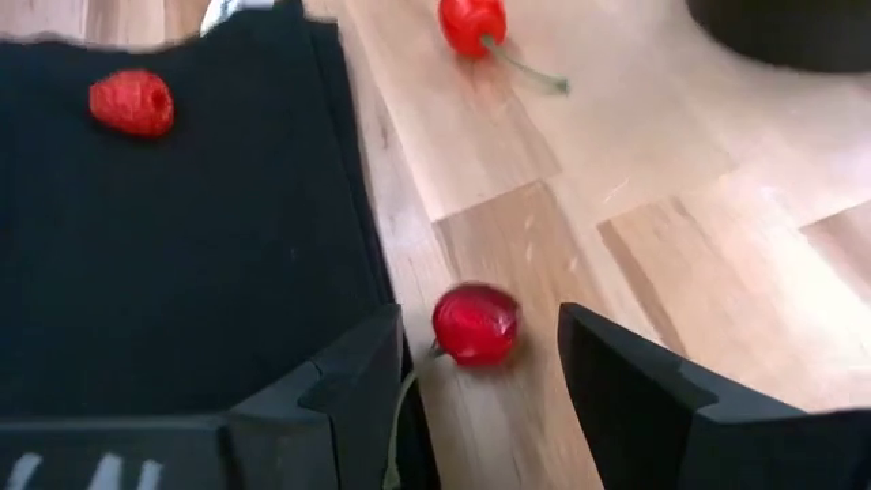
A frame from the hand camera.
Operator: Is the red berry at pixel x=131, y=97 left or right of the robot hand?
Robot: left
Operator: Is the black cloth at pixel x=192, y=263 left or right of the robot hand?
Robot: left
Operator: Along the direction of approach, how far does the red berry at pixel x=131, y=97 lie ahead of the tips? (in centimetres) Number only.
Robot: 7.6
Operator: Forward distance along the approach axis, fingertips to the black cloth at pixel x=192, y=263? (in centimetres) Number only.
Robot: 2.7
